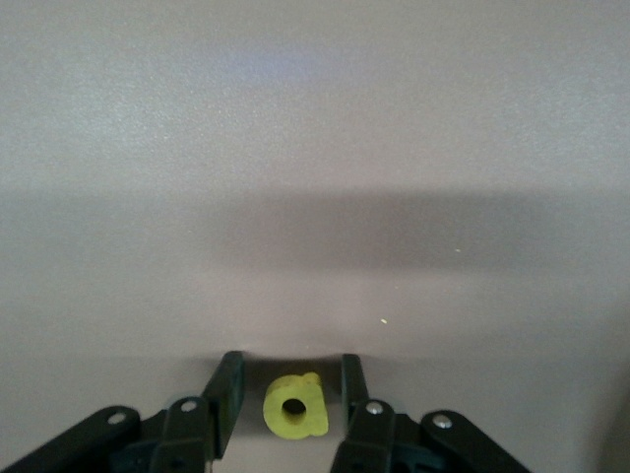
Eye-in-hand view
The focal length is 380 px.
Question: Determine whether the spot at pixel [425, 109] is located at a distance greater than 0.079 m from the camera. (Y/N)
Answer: Y

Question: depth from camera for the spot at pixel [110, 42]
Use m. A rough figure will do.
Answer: around 0.14 m

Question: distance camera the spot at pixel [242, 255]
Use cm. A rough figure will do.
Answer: around 15 cm

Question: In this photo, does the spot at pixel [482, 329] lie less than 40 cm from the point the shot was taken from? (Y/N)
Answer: Y

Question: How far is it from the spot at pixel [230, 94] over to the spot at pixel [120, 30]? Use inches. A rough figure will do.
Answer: around 2 in

